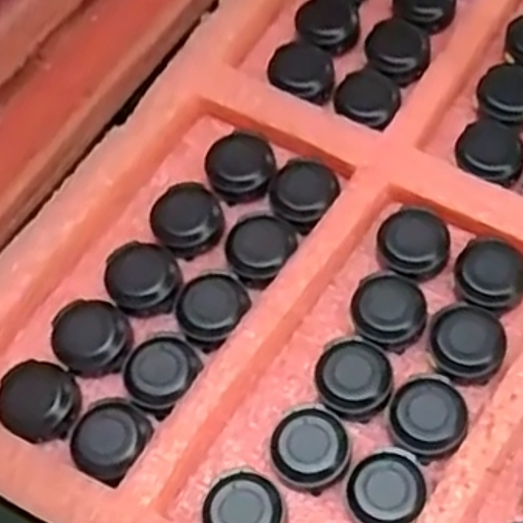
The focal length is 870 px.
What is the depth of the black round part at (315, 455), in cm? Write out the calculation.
Edge pixels: (312, 406), (312, 493)
True size: about 3.1 cm
Size in pixels = 493 - 406 = 87 px
Distance = focal length * true size / size in pixels = 870 * 3.1 / 87 = 31.0 cm
